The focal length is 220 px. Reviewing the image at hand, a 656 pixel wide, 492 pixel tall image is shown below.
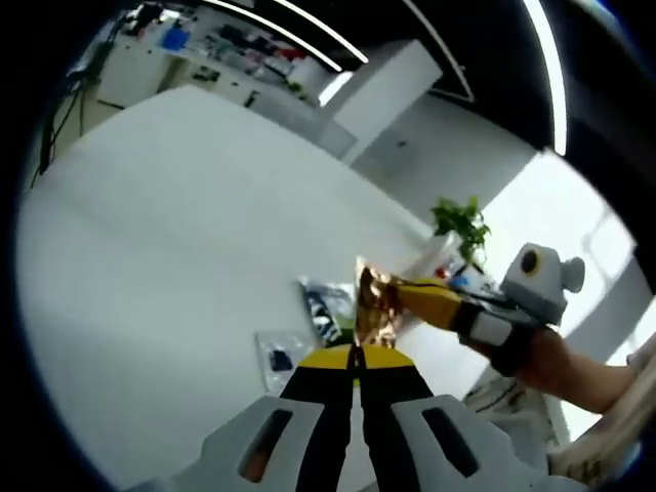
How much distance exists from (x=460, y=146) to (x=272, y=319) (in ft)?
9.993

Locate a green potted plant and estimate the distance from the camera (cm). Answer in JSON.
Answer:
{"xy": [459, 220], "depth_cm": 97.5}

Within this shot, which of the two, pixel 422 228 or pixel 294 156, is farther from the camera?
pixel 422 228

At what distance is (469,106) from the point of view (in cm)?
230.4

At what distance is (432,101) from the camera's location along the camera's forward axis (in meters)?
2.706

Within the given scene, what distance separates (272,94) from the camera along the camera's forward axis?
35.17 inches

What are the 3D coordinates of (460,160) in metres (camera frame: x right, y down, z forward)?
(1.434, -1.179, 2.361)

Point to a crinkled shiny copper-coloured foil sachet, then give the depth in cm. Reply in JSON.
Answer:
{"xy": [375, 304], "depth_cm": 15.4}

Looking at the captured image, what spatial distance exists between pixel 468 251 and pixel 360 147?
2275 millimetres

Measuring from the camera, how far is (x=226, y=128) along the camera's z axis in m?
0.461

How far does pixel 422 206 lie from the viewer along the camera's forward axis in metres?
2.646

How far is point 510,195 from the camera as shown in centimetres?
191.1

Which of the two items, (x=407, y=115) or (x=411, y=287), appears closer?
(x=411, y=287)

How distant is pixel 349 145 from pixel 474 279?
1579 millimetres

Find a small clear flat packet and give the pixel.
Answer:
(277, 361)

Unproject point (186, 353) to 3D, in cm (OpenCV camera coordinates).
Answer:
(-13.5, 8.3, 12.8)

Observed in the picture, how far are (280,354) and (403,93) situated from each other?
2.994 metres

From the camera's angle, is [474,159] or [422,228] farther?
[474,159]

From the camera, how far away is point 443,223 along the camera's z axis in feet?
3.207

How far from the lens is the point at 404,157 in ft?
9.516
